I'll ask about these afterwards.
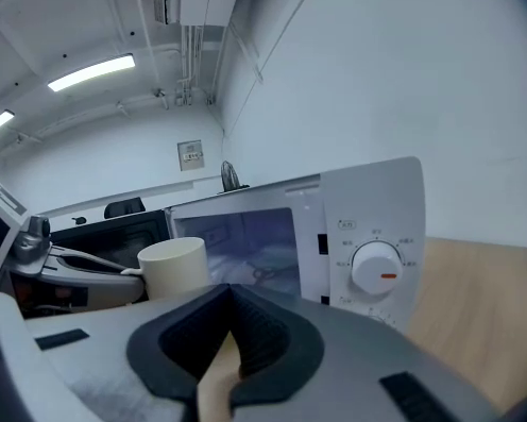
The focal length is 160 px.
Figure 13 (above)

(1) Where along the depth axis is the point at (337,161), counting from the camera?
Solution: 83.7 cm
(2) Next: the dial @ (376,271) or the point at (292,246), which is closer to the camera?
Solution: The dial @ (376,271)
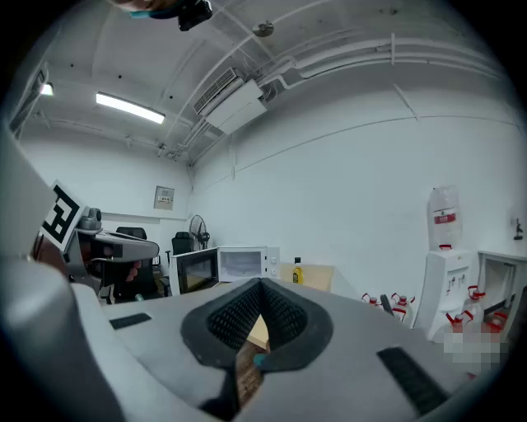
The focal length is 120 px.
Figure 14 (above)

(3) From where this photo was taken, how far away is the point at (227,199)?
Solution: 206.9 cm
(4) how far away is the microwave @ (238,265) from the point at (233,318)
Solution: 79.4 cm
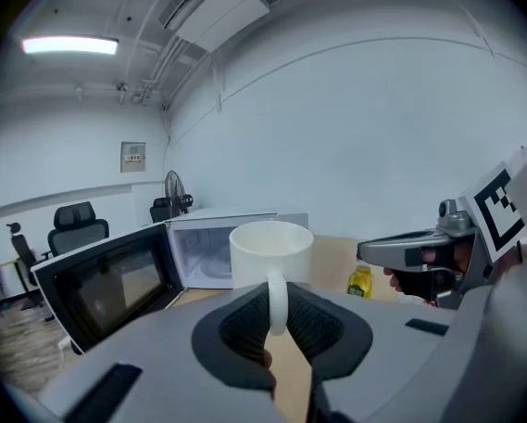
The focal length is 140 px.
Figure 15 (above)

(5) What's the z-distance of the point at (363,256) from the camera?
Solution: 14.2 cm
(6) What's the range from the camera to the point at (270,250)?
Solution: 15.1 cm
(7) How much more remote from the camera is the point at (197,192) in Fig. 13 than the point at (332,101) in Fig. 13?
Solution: 196.2 cm
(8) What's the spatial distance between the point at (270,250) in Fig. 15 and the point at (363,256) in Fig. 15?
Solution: 11.5 cm
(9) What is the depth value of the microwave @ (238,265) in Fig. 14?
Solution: 79.3 cm
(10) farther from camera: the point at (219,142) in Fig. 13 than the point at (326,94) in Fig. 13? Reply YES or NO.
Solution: YES
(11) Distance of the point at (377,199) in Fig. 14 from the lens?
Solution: 87.5 cm
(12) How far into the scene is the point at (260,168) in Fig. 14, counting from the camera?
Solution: 171.0 cm
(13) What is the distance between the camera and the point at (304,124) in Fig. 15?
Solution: 85.8 cm
